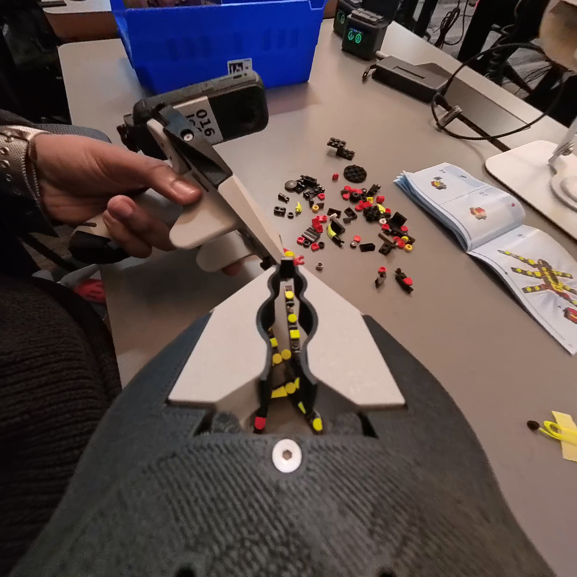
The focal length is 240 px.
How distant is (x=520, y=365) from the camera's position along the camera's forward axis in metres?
0.223

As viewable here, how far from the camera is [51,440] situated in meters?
0.135

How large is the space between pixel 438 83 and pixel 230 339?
588mm

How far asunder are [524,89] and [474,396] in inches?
107.15

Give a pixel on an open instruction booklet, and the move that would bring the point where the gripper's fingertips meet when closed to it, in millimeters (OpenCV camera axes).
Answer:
(487, 224), offset (234, -60, 133)

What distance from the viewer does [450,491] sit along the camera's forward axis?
0.148 feet

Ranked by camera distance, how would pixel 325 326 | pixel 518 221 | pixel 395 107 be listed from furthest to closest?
pixel 395 107, pixel 518 221, pixel 325 326

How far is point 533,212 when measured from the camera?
0.323 m

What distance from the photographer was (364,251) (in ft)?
0.897

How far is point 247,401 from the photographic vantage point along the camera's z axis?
6.8 centimetres

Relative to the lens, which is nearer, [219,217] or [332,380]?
[332,380]

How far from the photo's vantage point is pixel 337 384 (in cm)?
6.8

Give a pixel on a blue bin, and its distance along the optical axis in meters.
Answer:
[218,40], 0.340 meters

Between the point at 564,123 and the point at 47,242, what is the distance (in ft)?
8.965

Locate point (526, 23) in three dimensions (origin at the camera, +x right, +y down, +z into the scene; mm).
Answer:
(1162, -1293, 1182)

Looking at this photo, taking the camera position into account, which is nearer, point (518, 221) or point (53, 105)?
point (518, 221)

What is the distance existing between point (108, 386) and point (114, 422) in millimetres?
169

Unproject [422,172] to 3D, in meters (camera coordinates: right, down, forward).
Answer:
(0.186, -0.161, 0.336)

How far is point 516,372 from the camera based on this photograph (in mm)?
220
